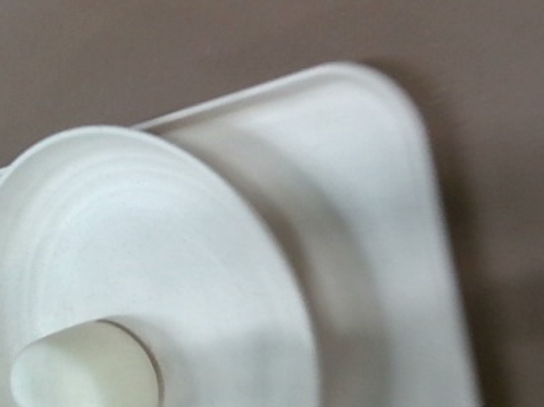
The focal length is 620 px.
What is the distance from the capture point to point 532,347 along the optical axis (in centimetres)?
20.2

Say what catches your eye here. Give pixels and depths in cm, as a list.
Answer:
- tray (384, 186): 22.1 cm
- plate (178, 279): 27.9 cm
- bun (83, 376): 27.1 cm

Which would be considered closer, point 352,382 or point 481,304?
point 481,304

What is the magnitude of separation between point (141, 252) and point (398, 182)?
0.129 meters

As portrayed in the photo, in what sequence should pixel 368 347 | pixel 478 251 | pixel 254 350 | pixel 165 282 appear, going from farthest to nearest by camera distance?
pixel 165 282 > pixel 254 350 > pixel 368 347 > pixel 478 251

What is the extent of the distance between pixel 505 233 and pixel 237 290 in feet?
0.374

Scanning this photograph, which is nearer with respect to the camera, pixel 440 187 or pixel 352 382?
pixel 440 187

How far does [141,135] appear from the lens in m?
0.263

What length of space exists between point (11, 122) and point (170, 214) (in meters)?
0.114

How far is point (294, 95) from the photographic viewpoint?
23.8 cm

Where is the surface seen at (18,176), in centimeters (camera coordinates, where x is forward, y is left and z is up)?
(30.2, 11.8, 1.3)

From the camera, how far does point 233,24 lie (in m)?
0.252

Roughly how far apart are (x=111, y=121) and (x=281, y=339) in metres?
0.129

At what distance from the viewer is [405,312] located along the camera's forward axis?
8.75 inches

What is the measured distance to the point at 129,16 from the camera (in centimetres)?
28.1

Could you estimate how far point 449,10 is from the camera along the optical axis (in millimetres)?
204

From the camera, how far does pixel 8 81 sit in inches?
12.93

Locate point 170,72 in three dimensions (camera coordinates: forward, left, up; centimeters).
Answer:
(27.2, 4.3, 5.7)
